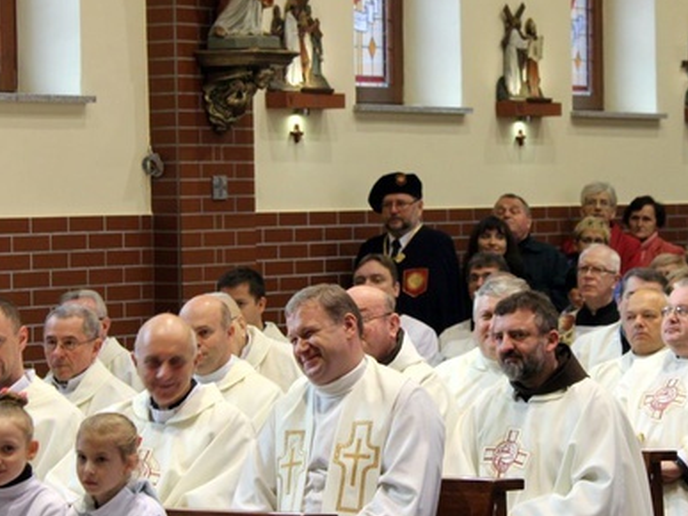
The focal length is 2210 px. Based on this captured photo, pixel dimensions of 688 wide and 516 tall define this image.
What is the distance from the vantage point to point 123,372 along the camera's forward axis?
9.72m

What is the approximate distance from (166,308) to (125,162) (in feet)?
2.68

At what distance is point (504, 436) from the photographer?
24.4 feet

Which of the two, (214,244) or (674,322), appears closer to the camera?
(674,322)

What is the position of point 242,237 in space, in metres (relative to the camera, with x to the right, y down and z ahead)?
(-0.56, -0.11, 12.25)

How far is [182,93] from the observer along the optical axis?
1190 centimetres

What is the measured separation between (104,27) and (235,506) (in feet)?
17.0

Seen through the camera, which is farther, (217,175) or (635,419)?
(217,175)

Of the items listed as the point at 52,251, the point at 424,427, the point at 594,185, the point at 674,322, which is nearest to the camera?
the point at 424,427

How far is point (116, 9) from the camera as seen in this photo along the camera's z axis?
1178cm

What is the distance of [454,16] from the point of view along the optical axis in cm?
1393

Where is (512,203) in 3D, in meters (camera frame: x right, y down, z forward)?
(1.01, -0.32, 13.12)

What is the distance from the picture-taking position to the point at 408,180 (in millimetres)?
12749

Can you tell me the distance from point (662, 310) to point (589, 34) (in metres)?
7.60

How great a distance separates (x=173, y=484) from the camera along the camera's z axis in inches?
290

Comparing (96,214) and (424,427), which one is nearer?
(424,427)

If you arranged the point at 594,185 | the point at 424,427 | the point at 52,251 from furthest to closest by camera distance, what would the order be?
the point at 594,185 > the point at 52,251 > the point at 424,427

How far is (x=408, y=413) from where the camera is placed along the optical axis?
262 inches

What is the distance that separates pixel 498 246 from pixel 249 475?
556cm

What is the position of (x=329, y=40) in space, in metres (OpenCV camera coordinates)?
(-0.08, -1.27, 12.90)

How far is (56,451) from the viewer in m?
7.69

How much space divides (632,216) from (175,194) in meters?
3.59

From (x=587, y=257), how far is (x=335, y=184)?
8.53ft
